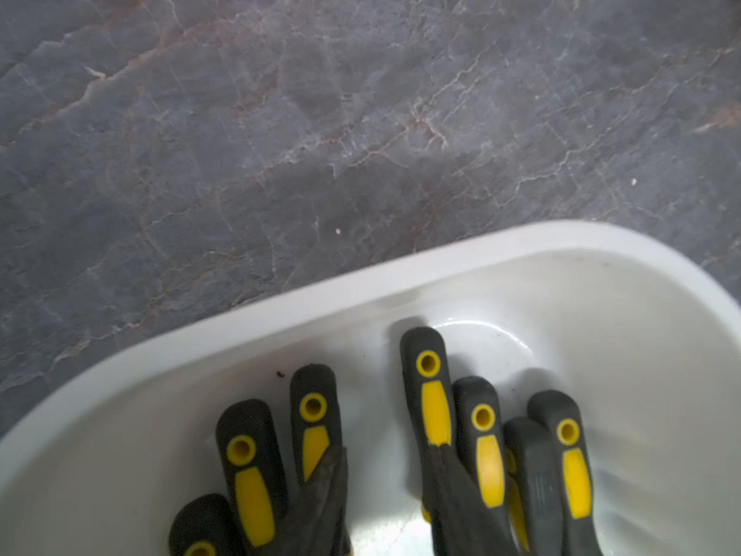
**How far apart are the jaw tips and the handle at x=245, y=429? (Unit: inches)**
~1.7 inches

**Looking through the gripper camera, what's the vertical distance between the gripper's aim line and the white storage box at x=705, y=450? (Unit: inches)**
0.6 inches up

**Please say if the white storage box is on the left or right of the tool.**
Right

